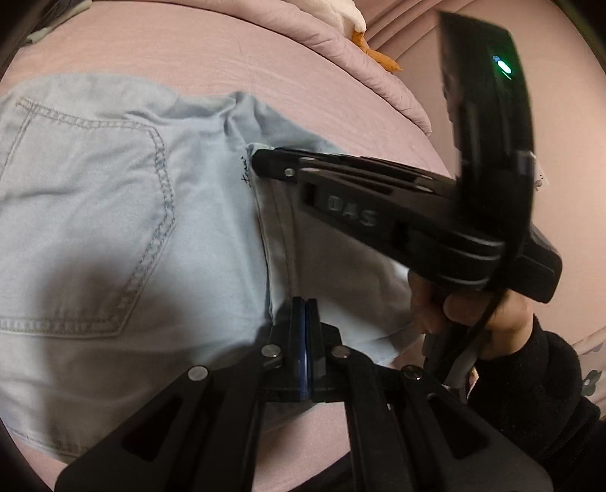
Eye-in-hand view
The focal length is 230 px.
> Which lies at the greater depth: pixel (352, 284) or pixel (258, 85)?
Pixel (258, 85)
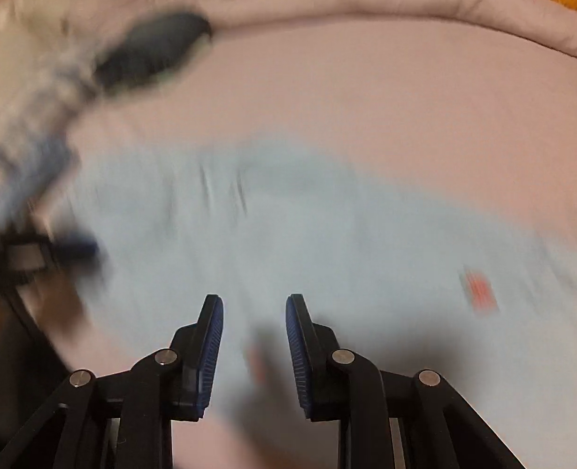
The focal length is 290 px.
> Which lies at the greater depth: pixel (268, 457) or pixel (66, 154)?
Pixel (66, 154)
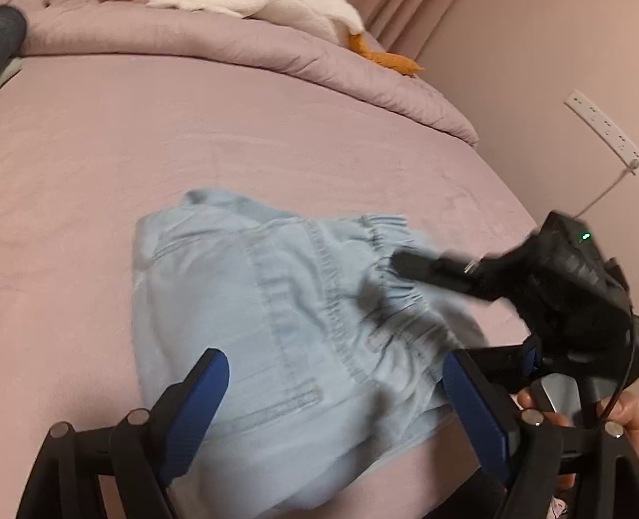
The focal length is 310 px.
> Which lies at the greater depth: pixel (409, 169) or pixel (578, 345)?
Pixel (409, 169)
